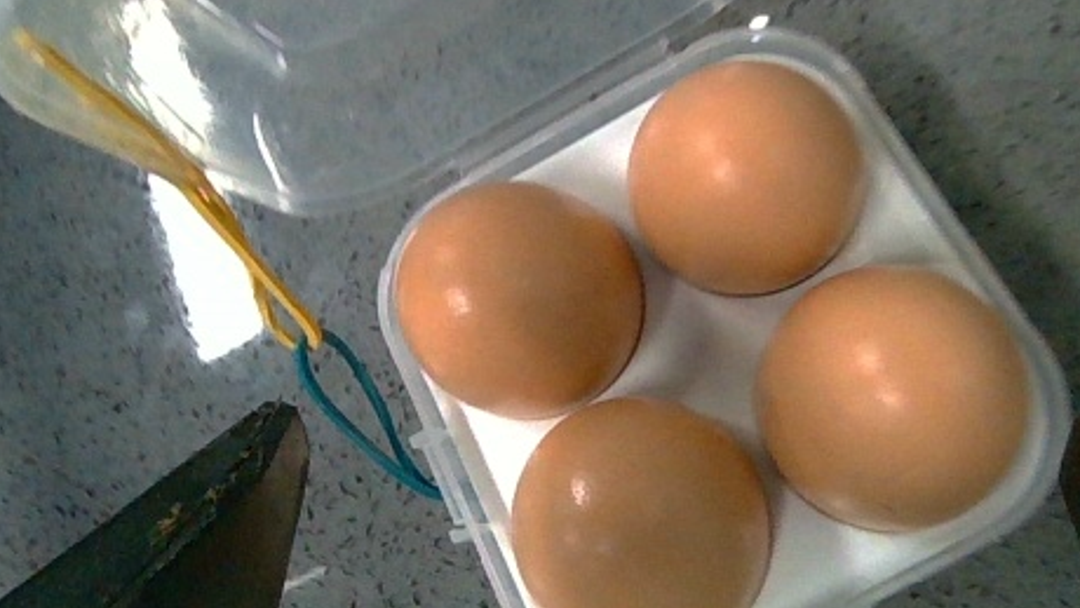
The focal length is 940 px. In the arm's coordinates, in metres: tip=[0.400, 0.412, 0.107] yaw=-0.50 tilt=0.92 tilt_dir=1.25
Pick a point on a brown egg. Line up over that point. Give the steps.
Brown egg: pixel (644, 527)
Going straight down, the gripper lands at: (705, 477)
Offset right in the image ≈ -0.009 m
Offset up in the image ≈ -0.007 m
Image right, in the arm's axes = (cos(yaw), sin(yaw)) = (cos(-0.50), sin(-0.50)) = (0.878, -0.479)
Image up, in the arm's axes = (-sin(yaw), cos(yaw)) = (0.479, 0.878)
Move = offset right × image right + offset up × image up = -0.009 × (0.878, -0.479) + (-0.007) × (0.479, 0.878) = (-0.011, -0.002) m
New position = tip + move = (0.400, 0.412) + (-0.011, -0.002) = (0.389, 0.410) m
Distance to move = √((-0.011)² + (-0.002)²) = 0.011 m
Lined up before the move (within 0.02 m)? 0.011 < 0.02, so yes
